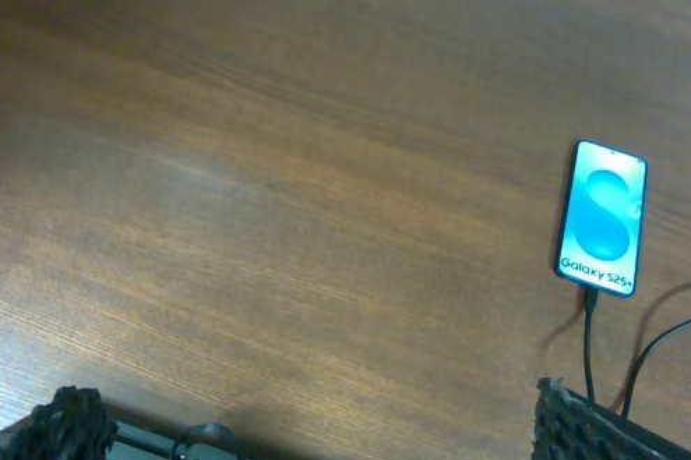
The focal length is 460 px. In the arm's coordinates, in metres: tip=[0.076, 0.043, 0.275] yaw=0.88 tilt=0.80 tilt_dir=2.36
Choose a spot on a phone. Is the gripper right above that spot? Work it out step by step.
Phone: at (598, 246)
Where the gripper would land: (288, 411)
Gap right in the image ≈ 0.289 m
Gap up in the image ≈ 0.151 m
Image right, in the arm's axes = (cos(yaw), sin(yaw)) = (cos(0.88), sin(0.88)) = (0.637, 0.771)
Image up, in the arm's axes = (-sin(yaw), cos(yaw)) = (-0.771, 0.637)
Move = gap right × image right + gap up × image up = 0.289 × (0.637, 0.771) + 0.151 × (-0.771, 0.637) = (0.068, 0.319) m
New position = tip + move = (0.076, 0.043) + (0.068, 0.319) = (0.144, 0.362) m
Length of the move = √(0.068² + 0.319²) = 0.326 m
Lined up (within 0.02 m)? 0.326 ≥ 0.02, so no
